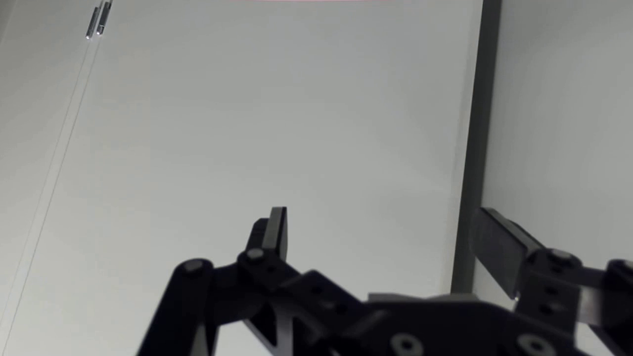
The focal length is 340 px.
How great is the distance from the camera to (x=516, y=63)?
0.737 feet

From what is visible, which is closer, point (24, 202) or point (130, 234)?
point (130, 234)

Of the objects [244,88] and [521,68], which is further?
[244,88]

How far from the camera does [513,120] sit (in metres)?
0.217

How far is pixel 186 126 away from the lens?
1.293 feet

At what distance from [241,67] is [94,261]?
0.316m

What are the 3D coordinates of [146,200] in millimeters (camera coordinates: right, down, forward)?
(-198, 28, 406)

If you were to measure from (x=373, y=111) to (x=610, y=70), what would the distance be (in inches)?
5.68

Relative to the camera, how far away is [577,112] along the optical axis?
19.9 centimetres

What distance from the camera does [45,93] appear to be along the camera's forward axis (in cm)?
69.1

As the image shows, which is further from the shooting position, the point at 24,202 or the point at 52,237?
the point at 24,202

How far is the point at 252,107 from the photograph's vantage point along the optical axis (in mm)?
344

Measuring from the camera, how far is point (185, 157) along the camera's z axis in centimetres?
38.2

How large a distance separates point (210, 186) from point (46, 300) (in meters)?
0.347

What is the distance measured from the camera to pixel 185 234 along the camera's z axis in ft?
1.164

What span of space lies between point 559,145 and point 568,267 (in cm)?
11.7

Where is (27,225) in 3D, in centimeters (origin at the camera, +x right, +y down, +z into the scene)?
(-49.0, 8.3, 58.4)

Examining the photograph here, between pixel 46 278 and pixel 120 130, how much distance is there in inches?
9.78

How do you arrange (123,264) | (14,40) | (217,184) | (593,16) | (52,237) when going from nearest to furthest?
(593,16), (217,184), (123,264), (52,237), (14,40)

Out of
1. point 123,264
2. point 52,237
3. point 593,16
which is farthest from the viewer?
point 52,237

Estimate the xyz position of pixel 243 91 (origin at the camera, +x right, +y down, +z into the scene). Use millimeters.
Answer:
(-71, -90, 356)

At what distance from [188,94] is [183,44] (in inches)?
3.23

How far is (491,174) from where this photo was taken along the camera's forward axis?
21.7 cm
